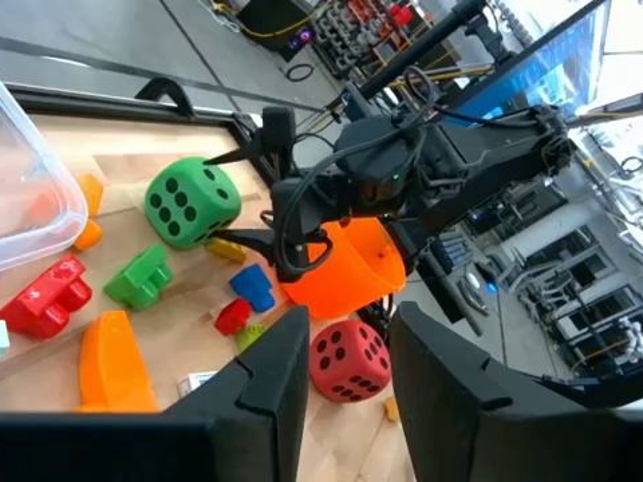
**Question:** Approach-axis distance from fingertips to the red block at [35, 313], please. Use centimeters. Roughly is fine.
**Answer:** 17 cm

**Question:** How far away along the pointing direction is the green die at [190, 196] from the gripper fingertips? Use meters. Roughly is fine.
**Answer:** 0.36 m

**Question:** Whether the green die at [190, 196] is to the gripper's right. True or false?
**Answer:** False

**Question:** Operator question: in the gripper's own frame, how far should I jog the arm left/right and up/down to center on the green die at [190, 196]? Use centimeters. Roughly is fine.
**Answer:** 14 cm left, 5 cm down

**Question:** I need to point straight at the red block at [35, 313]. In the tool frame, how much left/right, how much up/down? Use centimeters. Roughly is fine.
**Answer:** 20 cm left, 9 cm down

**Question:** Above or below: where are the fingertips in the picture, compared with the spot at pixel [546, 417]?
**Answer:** Above

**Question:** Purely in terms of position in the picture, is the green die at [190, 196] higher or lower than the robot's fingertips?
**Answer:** Higher

